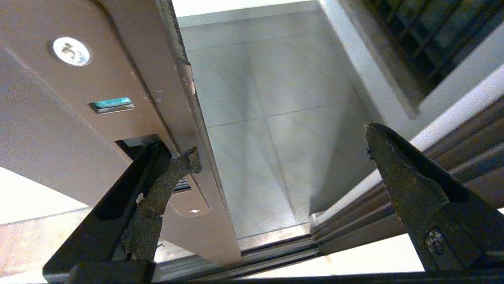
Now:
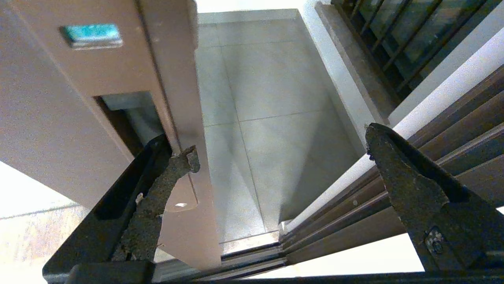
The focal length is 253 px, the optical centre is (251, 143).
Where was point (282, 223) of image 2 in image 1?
[313, 215]
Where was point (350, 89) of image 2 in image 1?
[376, 79]
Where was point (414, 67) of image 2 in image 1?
[445, 53]
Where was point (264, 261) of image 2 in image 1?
[293, 252]
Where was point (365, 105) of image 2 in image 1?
[394, 95]
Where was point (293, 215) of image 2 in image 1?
[324, 207]
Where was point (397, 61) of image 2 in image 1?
[427, 48]
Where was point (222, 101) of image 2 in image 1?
[247, 98]
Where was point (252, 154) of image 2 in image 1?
[279, 148]
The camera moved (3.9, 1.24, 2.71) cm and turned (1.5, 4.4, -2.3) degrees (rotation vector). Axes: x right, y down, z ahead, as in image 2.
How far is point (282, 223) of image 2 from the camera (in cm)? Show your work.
Match in image 1: (313, 215)
Lens distortion: small
Without the rotation = (313, 215) rotated by (-1.5, -4.4, 2.3) degrees = (290, 223)
Shift in x = 290 - 282 = 8 px, too small to triangulate
Depth: about 108.5 cm
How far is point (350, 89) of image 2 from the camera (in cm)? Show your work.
Match in image 1: (376, 79)
Lens distortion: small
Without the rotation = (376, 79) rotated by (-1.5, -4.4, 2.3) degrees = (354, 93)
Shift in x = 354 - 350 = 4 px, too small to triangulate
Depth: about 127.4 cm
